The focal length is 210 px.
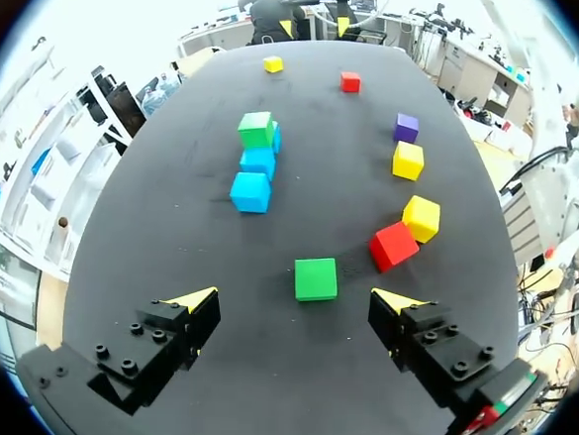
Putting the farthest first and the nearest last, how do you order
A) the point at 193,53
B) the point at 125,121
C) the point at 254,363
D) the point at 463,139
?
1. the point at 193,53
2. the point at 125,121
3. the point at 463,139
4. the point at 254,363

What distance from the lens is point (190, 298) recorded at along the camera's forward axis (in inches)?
3.40

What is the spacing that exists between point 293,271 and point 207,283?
0.280ft

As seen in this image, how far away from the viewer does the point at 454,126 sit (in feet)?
0.85

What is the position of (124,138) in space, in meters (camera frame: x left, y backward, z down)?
(1.291, -1.155, -0.610)

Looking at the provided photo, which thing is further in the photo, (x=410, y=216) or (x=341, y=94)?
(x=341, y=94)

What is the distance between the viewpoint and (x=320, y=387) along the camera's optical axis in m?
0.13

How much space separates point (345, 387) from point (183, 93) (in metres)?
0.63

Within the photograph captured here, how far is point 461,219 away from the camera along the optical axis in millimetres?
182

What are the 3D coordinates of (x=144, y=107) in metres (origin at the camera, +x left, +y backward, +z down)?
(1.378, -1.405, -1.028)

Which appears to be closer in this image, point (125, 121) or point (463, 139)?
point (463, 139)

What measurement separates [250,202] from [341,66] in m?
0.41

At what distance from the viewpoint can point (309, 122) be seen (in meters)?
0.28

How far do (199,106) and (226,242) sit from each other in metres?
0.32

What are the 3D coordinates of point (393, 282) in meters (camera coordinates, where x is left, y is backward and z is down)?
(-0.094, -0.166, 0.060)

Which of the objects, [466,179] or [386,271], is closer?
[386,271]

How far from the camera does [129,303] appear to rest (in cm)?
17.9

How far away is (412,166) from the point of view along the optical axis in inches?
7.80

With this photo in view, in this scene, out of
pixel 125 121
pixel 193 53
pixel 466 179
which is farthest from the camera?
pixel 193 53

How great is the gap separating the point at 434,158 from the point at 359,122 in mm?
120

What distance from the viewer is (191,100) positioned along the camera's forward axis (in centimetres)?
38.1

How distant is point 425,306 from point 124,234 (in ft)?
1.09

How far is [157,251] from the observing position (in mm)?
209
